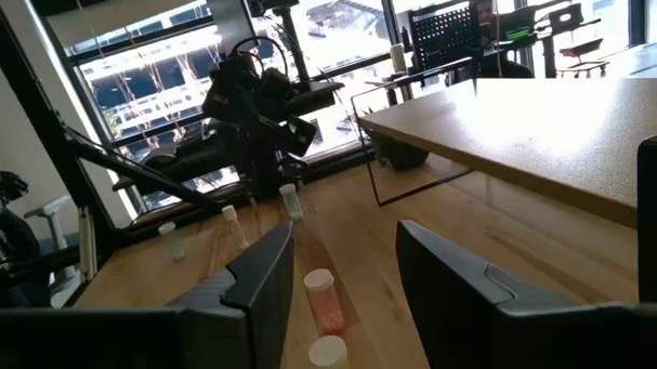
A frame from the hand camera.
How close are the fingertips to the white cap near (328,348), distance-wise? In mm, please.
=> 168
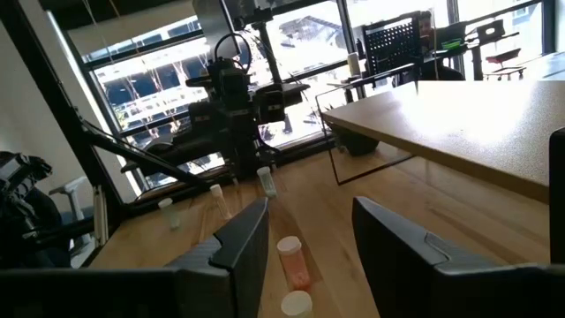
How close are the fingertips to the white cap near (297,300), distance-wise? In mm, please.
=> 168
